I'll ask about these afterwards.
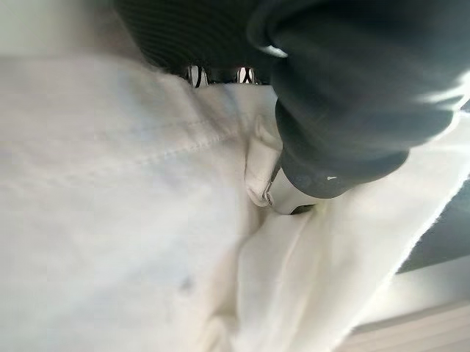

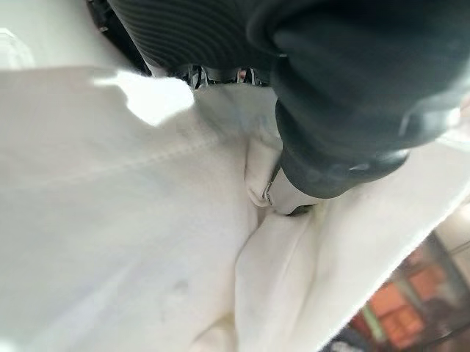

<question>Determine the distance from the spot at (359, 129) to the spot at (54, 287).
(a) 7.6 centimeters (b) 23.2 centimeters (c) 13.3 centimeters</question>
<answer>c</answer>
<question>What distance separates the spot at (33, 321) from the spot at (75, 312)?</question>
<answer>1.5 centimeters</answer>
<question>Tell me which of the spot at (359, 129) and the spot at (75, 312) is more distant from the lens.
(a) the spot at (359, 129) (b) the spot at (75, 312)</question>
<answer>b</answer>
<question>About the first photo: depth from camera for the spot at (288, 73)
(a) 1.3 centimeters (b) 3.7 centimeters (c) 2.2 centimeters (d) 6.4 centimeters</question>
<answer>d</answer>
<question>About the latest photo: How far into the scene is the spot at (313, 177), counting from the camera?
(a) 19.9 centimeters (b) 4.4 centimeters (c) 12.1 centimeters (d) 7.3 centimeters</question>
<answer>d</answer>
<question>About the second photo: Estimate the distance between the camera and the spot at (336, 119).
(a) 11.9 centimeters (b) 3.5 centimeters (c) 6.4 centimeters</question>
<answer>c</answer>
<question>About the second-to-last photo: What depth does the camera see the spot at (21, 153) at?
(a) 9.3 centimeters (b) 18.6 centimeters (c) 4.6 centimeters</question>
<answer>a</answer>
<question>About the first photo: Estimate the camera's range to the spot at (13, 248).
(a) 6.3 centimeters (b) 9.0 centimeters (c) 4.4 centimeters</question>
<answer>b</answer>
